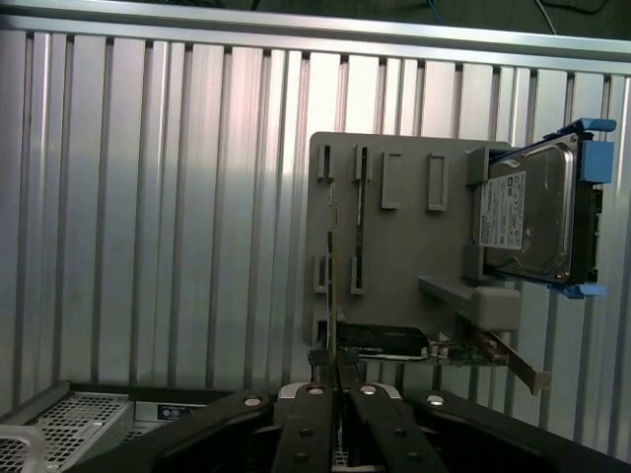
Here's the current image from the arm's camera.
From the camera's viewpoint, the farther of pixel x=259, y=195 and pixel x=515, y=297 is pixel x=259, y=195.
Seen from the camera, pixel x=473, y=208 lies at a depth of 391 mm.
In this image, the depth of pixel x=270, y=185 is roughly 393 mm.
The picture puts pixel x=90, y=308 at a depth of 391 mm.
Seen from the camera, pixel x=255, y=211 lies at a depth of 393 mm.
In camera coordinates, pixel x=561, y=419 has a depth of 406 mm.
